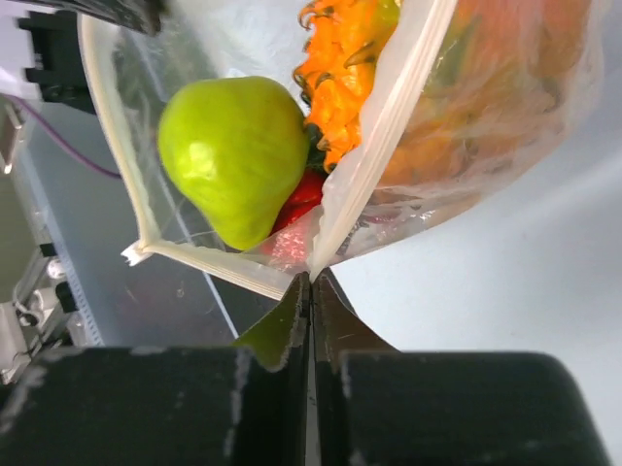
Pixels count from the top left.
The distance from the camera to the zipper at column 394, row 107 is 0.10 m.
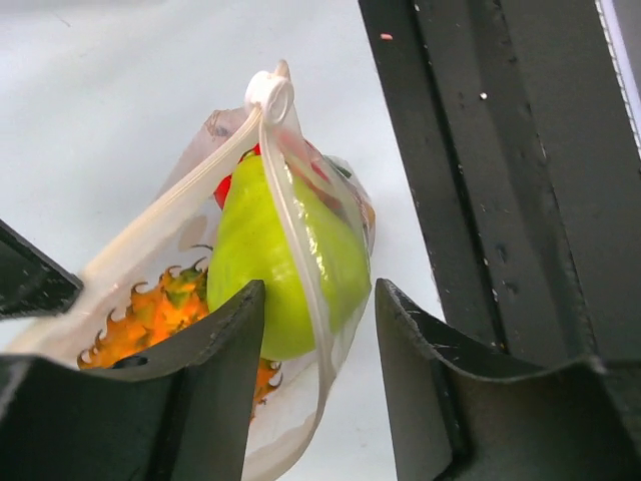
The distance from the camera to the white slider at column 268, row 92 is 0.15 m.
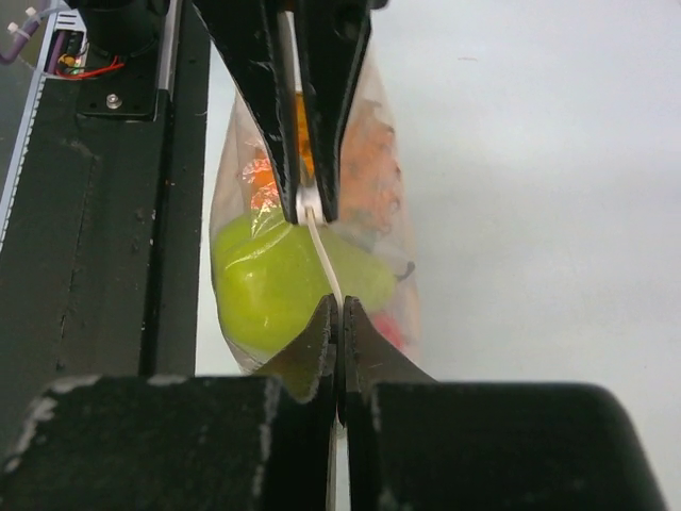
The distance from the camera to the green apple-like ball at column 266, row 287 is 0.18 m.
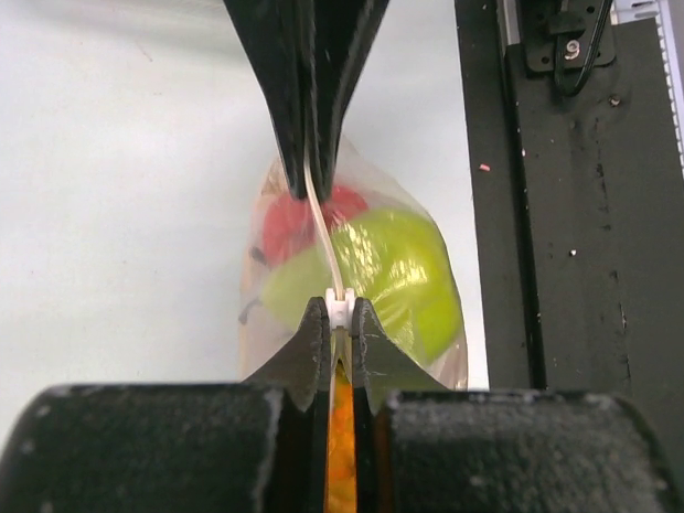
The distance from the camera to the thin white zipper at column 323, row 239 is 0.16 m.
